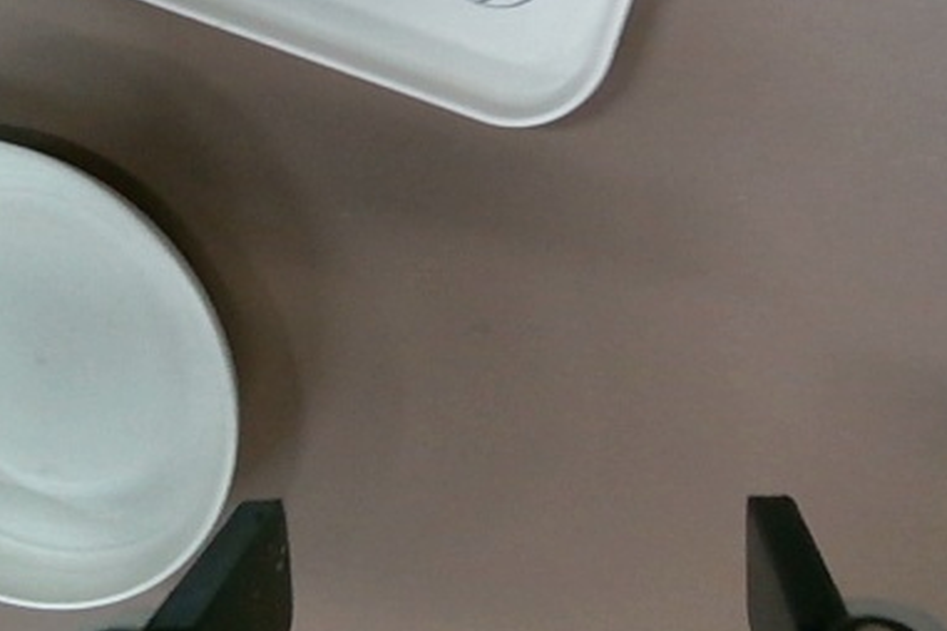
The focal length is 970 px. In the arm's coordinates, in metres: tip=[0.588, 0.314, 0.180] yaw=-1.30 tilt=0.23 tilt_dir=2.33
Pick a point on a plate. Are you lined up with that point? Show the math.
Plate: pixel (6, 363)
Going straight down, the gripper lands at: (647, 237)
Error right in the picture ≈ -0.265 m
Error up in the picture ≈ -0.065 m
Picture right, in the arm's axes = (cos(yaw), sin(yaw)) = (cos(-1.30), sin(-1.30)) = (0.267, -0.964)
Picture up, in the arm's axes = (-sin(yaw), cos(yaw)) = (0.964, 0.267)
Move = error right × picture right + error up × picture up = -0.265 × (0.267, -0.964) + (-0.065) × (0.964, 0.267) = (-0.133, 0.238) m
Goal = tip + move = (0.588, 0.314) + (-0.133, 0.238) = (0.455, 0.552) m
Length of the move = √((-0.133)² + 0.238²) = 0.273 m
Lined up (within 0.02 m)? 0.273 ≥ 0.02, so no
